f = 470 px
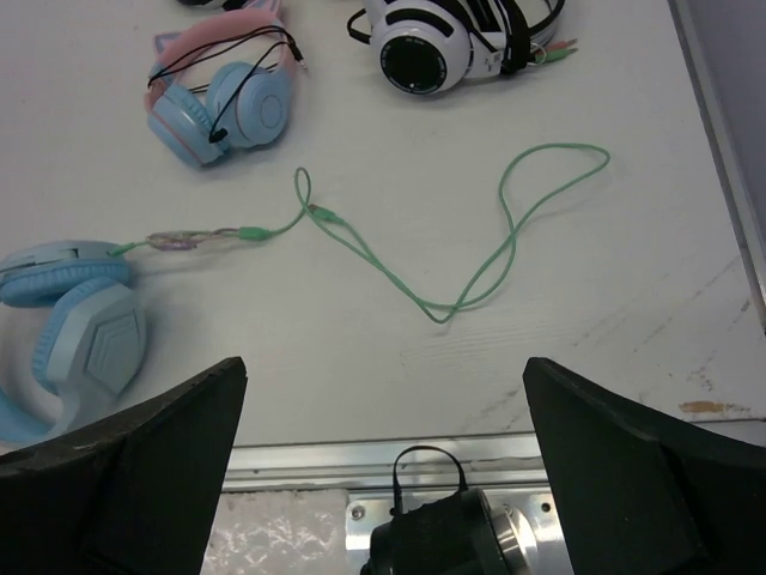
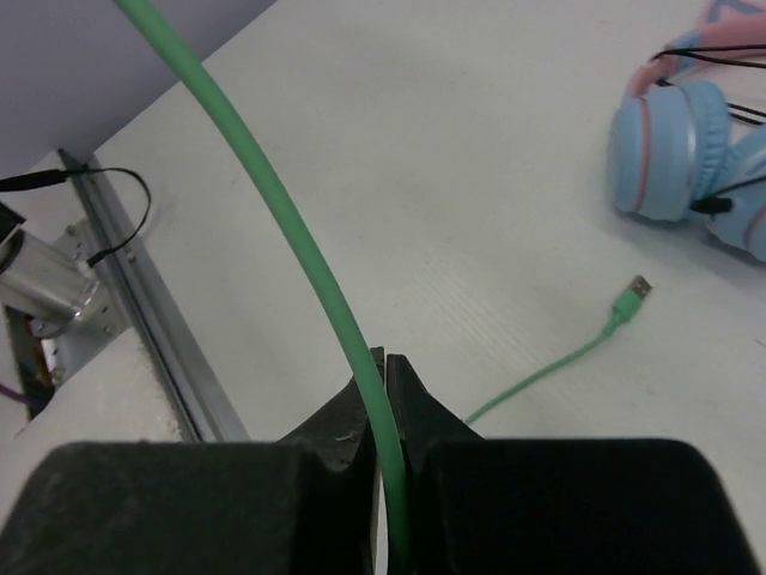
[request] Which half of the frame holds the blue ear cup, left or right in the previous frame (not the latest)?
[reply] Left.
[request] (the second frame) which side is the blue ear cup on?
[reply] Right.
